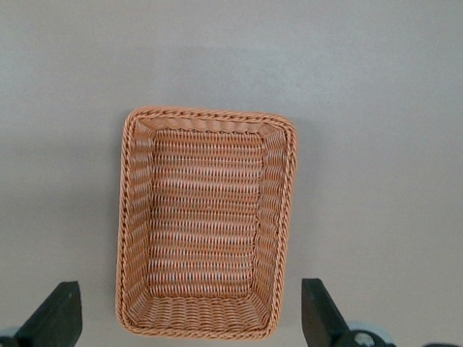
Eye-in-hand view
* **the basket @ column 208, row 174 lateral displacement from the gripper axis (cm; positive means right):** 0.3
